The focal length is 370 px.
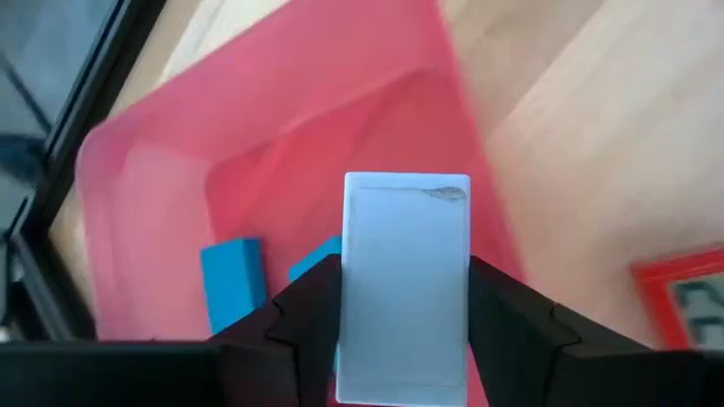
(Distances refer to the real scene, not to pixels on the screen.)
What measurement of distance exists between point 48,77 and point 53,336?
23.3cm

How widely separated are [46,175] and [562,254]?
367 millimetres

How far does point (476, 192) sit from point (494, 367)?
96 millimetres

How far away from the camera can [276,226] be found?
21.0 cm

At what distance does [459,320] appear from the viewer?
3.76 inches

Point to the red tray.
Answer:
(158, 170)

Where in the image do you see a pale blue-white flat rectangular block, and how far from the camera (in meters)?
(404, 282), 0.098 meters

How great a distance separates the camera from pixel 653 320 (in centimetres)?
13.5

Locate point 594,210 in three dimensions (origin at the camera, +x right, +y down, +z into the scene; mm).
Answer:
(91, 1, 145)

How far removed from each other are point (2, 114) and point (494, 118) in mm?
452

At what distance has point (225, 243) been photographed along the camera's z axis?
0.672 feet

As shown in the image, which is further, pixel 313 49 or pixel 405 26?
pixel 313 49

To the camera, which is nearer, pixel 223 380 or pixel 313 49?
pixel 223 380

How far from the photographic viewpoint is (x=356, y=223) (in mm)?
101

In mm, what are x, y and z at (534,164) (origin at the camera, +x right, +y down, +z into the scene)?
(71, -18, 154)

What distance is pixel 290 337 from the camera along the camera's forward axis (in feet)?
0.20

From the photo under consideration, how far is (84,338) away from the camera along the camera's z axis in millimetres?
271

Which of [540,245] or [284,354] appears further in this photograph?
[540,245]

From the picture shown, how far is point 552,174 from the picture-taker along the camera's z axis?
151 millimetres
